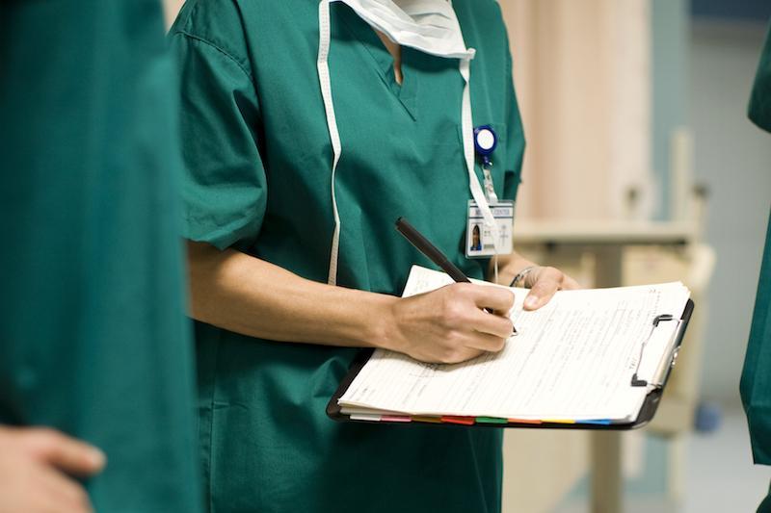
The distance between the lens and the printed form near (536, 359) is one thousand one hundred forty-seven millimetres.
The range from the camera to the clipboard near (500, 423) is one thousand forty-seven millimetres.
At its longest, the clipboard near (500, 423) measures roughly two hundred eighty millimetres.
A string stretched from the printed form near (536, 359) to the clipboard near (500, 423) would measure one hundred sixteen millimetres.
